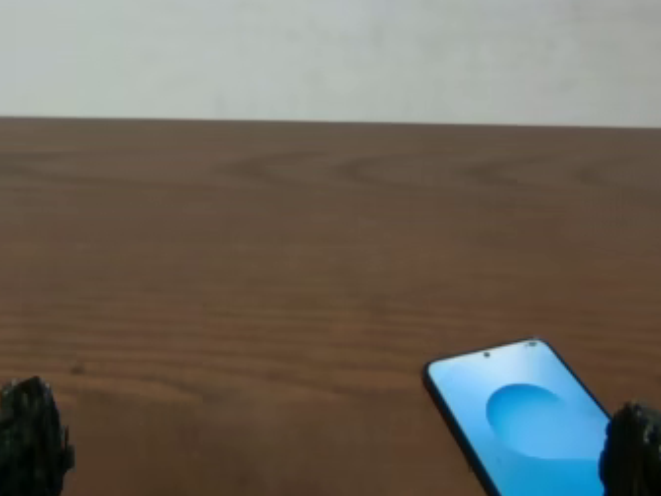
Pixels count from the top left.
Depth estimate for the spot at pixel [237, 142], please. (Unit: mm)
=> 575
What distance separates the spot at pixel [146, 128] from the camera? (Unit: mm)
=> 593
Quick check: how far is the spot at pixel [146, 128] from the spot at pixel [237, 142]? (Unit: mm)
=> 91
Depth of the spot at pixel [32, 77] from the viewer? (Unit: mm)
=> 587
How far back from the lens is the spot at pixel [577, 248]? (Unit: mm)
=> 451
What is the depth value of the spot at pixel [63, 260]? (Unit: mm)
=> 416
From this vantage point, how far off is the spot at pixel [638, 243]? (Unit: mm)
=> 461
Quick check: how far is the spot at pixel [32, 77] from the spot at pixel [63, 260]? (Unit: mm)
=> 261
